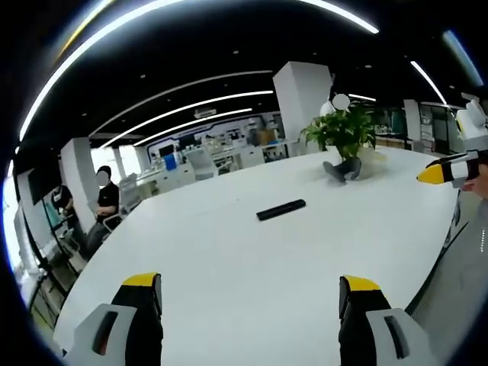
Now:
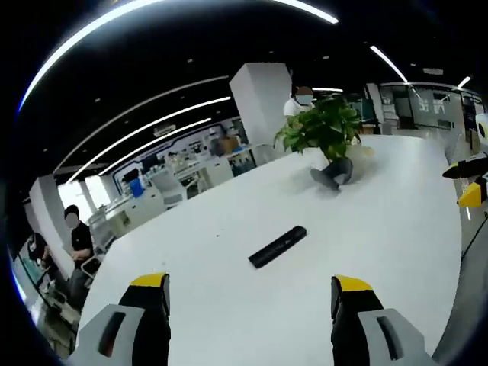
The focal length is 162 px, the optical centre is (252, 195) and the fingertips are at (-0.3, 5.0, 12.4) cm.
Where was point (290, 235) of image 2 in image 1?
[292, 204]
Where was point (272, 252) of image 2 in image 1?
[276, 212]
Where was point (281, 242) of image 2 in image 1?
[284, 207]
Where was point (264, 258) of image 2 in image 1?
[269, 214]
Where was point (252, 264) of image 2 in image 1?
[258, 217]
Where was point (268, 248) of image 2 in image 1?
[273, 209]
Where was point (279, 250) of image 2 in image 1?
[281, 211]
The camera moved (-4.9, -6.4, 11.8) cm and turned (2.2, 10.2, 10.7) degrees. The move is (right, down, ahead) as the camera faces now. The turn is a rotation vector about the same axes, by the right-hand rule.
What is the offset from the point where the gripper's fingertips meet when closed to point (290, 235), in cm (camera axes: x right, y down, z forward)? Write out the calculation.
Same point in image 1: (292, 204)
Lens distortion: too large to triangulate
Estimated depth ≈ 36.8 cm
Right of the camera ≈ 9.0 cm
Down from the camera ≈ 9.6 cm
Offset = (right, down, depth) - fingertips = (9.0, 9.6, 36.8) - (-0.3, 5.0, 12.4) = (9.3, 4.6, 24.4) cm
Between the fingers? no
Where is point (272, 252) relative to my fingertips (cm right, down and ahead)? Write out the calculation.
Same point in image 1: (276, 212)
Lens distortion: too large to triangulate
Estimated depth ≈ 33.8 cm
Right of the camera ≈ 4.5 cm
Down from the camera ≈ 12.6 cm
Offset = (right, down, depth) - fingertips = (4.5, 12.6, 33.8) - (-0.3, 5.0, 12.4) = (4.8, 7.6, 21.4) cm
Between the fingers? no
